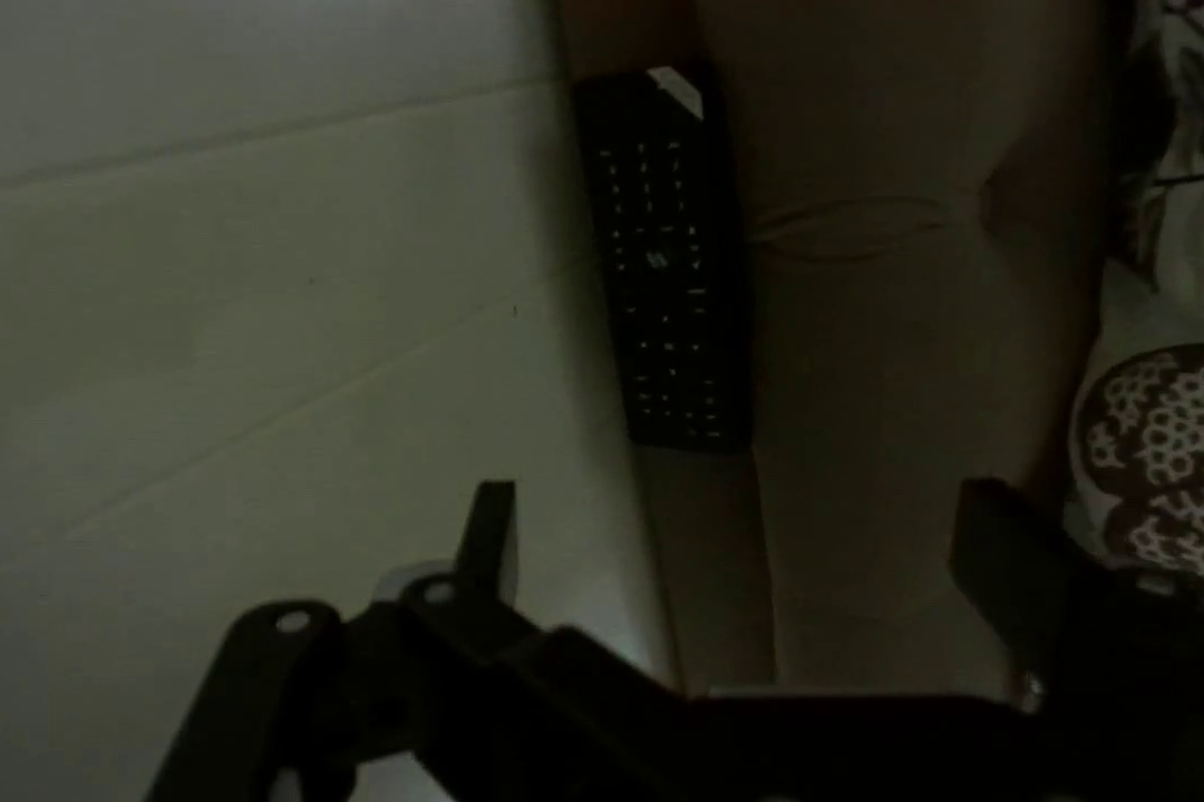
The real-world length of the black remote control comes to approximately 158 millimetres.
From the image, the width of the black remote control is estimated at 58 millimetres.
By my estimate, the black remote control is 307 millimetres from the camera.
